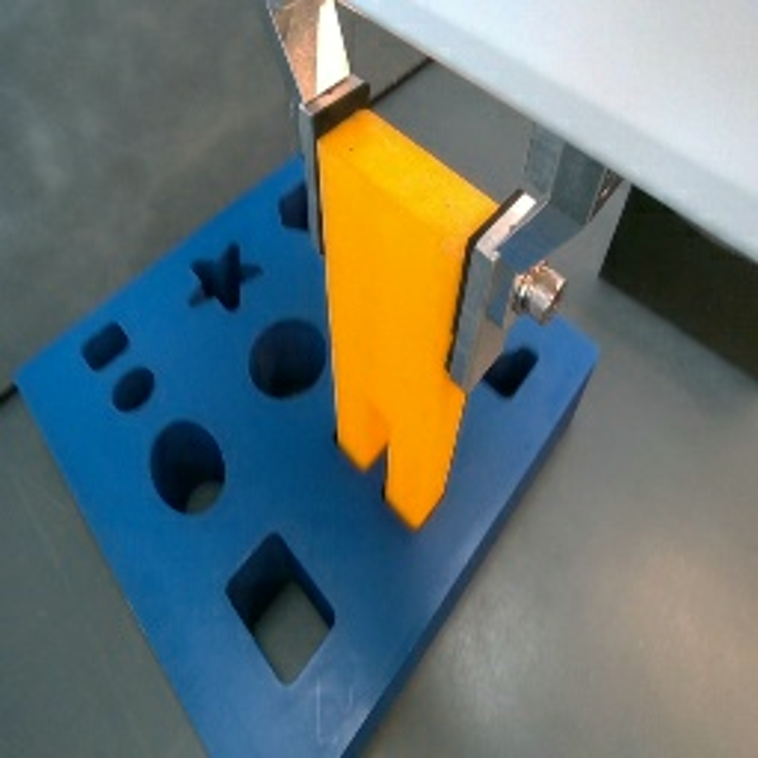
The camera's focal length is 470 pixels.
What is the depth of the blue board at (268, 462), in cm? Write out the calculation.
True size ≈ 23.5 cm
Edges: (65, 335), (462, 583)
Size in the image = √((462 − 65)² + (583 − 335)²) = 468 px
Depth = focal length × true size ÷ size in the image = 470 × 23.5 ÷ 468 = 23.6 cm
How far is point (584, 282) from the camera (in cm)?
33.4
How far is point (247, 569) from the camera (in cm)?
20.2
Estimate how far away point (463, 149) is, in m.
0.417
